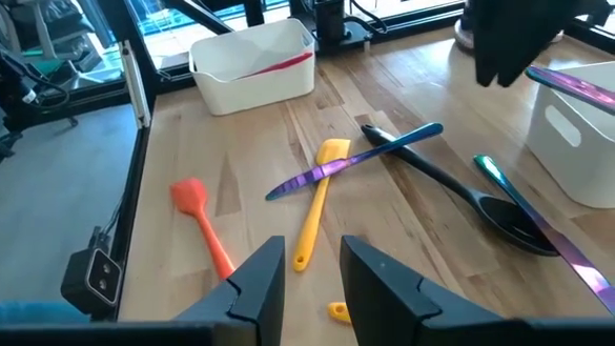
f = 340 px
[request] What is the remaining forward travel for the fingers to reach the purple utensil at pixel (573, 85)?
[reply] 0.262 m
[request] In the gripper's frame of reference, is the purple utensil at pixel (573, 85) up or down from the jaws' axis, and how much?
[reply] up 0.034 m
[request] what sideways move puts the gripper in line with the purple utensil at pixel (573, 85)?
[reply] right 0.283 m
